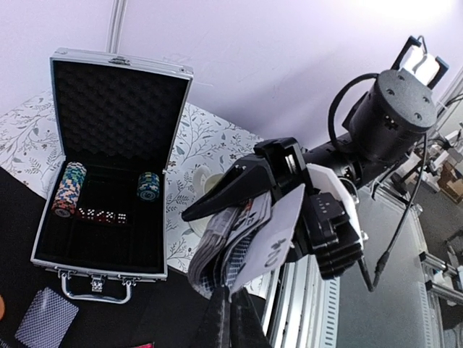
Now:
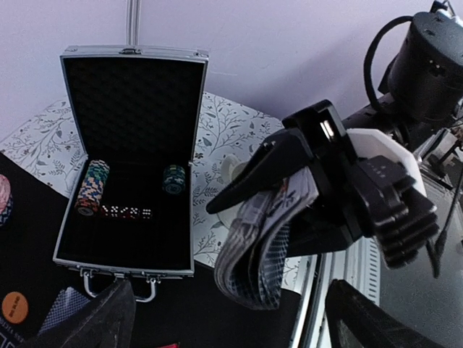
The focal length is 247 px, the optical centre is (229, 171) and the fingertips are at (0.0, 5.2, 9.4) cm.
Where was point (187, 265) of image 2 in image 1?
[160, 269]
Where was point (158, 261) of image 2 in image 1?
[133, 264]
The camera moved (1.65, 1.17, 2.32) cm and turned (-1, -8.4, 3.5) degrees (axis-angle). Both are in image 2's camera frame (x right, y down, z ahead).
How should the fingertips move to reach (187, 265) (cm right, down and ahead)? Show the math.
In image 1: (160, 269)
Lens distortion: too large to triangulate
Depth by eye: about 31.6 cm
Right of the camera: about -5.8 cm
Down from the camera: about 12.8 cm
Offset = (right, down, depth) - fingertips = (-5.8, 12.8, 31.6) - (0.0, 5.2, 9.4) = (-5.8, 7.6, 22.2) cm
Between the fingers? no
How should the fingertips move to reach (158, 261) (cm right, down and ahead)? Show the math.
In image 1: (133, 264)
Lens distortion: too large to triangulate
Depth by eye: about 32.0 cm
Right of the camera: about -10.0 cm
Down from the camera: about 12.6 cm
Offset = (right, down, depth) - fingertips = (-10.0, 12.6, 32.0) - (0.0, 5.2, 9.4) = (-10.0, 7.4, 22.6) cm
Between the fingers? no
